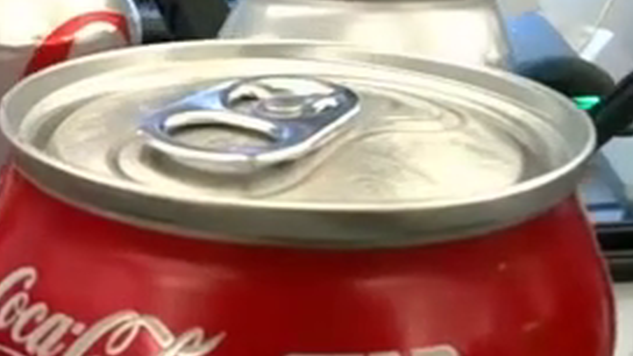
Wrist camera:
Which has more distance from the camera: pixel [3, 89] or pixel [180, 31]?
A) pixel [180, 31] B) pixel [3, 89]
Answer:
A
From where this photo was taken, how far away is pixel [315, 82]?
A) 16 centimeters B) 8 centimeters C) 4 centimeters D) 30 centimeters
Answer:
B
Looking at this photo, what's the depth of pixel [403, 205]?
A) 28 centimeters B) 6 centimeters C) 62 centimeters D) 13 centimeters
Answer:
B
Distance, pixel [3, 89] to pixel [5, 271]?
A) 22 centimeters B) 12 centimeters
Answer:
B
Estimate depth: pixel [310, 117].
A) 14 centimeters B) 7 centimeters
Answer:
B
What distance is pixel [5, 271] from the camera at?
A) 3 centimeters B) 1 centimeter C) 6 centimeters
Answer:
C
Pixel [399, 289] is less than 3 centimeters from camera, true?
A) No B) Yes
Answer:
A
